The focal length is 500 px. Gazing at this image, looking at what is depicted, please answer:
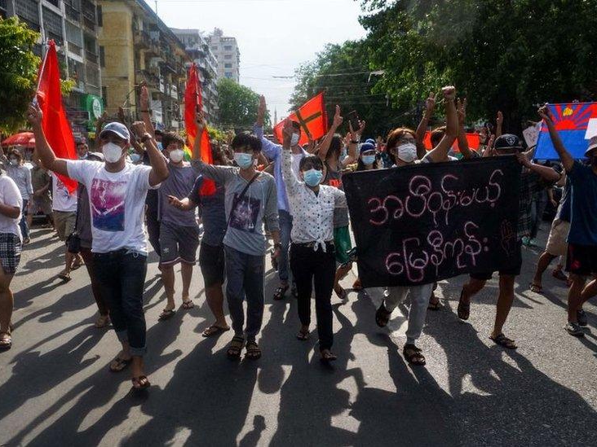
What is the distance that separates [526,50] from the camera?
15670 millimetres

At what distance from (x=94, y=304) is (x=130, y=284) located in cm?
255

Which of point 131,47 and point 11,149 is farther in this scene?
point 131,47

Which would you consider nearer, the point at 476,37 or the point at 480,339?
the point at 480,339

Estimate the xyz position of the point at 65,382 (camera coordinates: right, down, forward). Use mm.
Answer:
(-1775, 1212, 3760)

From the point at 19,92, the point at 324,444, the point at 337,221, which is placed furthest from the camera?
the point at 19,92

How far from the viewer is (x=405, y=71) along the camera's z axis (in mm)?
20894

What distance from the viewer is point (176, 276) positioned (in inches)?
287

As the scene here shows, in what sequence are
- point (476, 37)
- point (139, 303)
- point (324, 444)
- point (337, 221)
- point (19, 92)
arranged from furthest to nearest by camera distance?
point (476, 37) → point (19, 92) → point (337, 221) → point (139, 303) → point (324, 444)

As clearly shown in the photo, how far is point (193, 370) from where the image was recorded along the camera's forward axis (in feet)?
13.2

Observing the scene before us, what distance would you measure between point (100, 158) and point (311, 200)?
2.85 m

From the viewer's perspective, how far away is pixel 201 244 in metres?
4.73

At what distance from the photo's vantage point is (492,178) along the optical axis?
4423mm

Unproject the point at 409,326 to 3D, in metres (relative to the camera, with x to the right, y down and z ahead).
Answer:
(0.93, 0.87, 4.24)

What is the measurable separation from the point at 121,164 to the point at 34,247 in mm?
7010

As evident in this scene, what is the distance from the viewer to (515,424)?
322 cm

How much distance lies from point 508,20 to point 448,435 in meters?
16.4

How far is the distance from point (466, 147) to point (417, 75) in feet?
57.8

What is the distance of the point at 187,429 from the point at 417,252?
7.51 feet

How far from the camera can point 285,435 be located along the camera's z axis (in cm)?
308

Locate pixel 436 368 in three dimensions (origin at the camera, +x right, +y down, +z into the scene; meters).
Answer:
(1.11, 1.16, 4.08)

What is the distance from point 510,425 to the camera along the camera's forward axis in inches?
126
